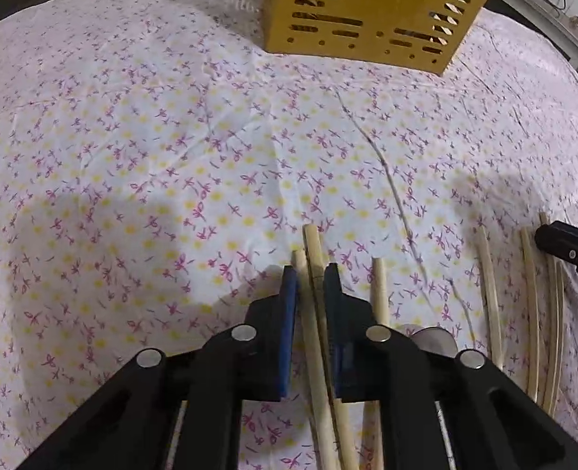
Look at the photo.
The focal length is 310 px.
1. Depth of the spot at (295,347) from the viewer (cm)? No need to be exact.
about 12 centimeters
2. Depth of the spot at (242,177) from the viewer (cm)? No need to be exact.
about 15 centimeters
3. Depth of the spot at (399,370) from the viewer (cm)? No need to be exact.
about 7 centimeters
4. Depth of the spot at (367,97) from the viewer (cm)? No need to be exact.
about 18 centimeters
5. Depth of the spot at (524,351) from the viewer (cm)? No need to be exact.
about 13 centimeters
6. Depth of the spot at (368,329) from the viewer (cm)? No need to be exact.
about 8 centimeters
